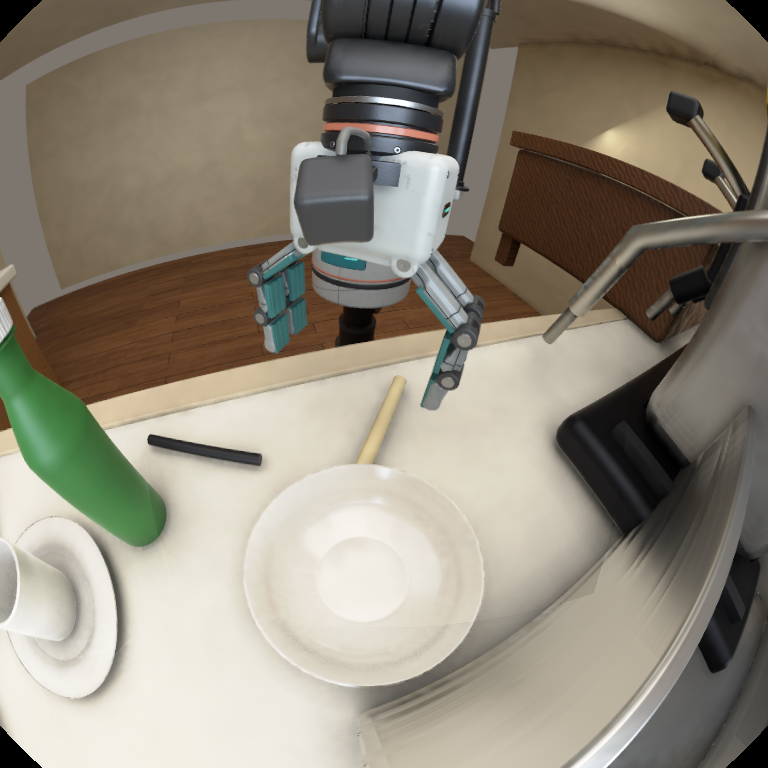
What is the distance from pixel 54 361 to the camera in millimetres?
1443

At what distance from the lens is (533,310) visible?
2653 mm

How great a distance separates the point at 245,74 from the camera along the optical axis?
1.768 m

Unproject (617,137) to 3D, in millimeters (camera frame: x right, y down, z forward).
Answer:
(1745, -1842, 1305)

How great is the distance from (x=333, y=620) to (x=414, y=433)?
197mm

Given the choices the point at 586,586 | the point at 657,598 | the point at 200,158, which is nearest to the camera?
the point at 657,598

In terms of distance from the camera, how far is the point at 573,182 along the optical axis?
0.662 m

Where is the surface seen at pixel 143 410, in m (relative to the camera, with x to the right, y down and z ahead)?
(-0.275, 0.030, 0.279)

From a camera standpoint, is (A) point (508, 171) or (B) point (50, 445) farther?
(A) point (508, 171)

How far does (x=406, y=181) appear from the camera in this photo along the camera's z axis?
0.400ft

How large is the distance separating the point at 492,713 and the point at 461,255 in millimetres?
3846

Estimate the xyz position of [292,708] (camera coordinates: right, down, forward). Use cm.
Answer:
(-6.4, 22.8, 12.4)

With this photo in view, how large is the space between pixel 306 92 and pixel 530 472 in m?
3.835

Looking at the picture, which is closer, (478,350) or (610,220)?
(478,350)

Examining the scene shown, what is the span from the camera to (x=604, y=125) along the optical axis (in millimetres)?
1341

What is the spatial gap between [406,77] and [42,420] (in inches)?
9.76

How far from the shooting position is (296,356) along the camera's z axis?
0.373 metres

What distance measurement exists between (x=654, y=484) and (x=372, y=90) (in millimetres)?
397

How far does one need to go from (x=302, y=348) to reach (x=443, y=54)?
72.25 inches

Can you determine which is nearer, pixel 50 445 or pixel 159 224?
pixel 50 445

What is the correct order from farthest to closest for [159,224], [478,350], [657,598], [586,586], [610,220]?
[159,224]
[610,220]
[478,350]
[586,586]
[657,598]

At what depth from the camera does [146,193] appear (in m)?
2.187

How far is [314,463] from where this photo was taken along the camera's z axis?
10.95 inches
